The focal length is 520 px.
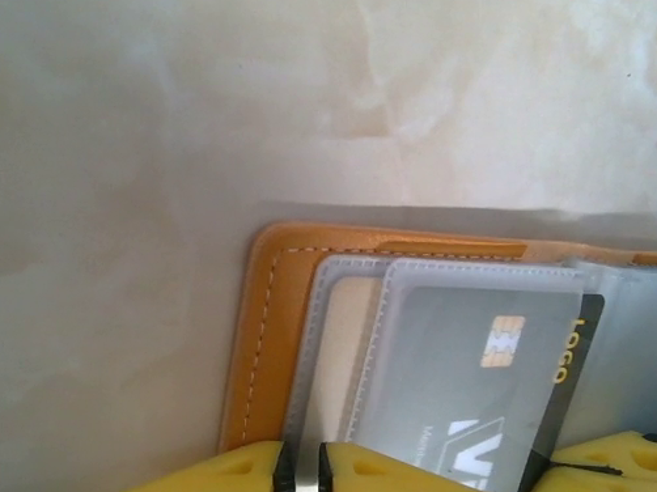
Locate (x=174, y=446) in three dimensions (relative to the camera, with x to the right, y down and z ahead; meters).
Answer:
(-0.025, 0.033, 0.081)

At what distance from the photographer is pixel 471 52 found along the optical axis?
0.09 metres

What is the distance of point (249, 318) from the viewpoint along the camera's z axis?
0.261 feet

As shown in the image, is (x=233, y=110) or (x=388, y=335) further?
(x=388, y=335)

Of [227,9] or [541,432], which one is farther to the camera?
[541,432]

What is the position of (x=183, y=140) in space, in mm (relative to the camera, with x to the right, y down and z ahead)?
(-19, -14, 68)

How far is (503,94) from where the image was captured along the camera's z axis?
0.323 feet

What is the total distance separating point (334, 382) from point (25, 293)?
0.171 feet

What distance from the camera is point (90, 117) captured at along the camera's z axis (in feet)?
0.20

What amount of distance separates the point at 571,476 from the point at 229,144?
0.353 feet

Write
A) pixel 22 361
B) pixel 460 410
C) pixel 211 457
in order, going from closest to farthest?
pixel 22 361, pixel 211 457, pixel 460 410

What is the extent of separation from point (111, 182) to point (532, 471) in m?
0.12

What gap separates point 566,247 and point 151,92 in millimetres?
99

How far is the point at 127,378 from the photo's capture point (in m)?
0.07

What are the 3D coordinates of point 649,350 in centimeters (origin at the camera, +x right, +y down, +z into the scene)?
(8.5, 2.8, 13.8)

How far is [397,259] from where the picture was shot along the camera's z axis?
0.09 m

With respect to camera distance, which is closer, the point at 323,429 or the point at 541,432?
the point at 323,429

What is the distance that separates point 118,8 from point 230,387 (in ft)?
0.18

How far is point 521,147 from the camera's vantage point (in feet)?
0.35

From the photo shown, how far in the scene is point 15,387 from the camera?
0.07m

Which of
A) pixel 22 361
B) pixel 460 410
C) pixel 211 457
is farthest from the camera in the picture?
pixel 460 410

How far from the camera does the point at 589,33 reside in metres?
0.11
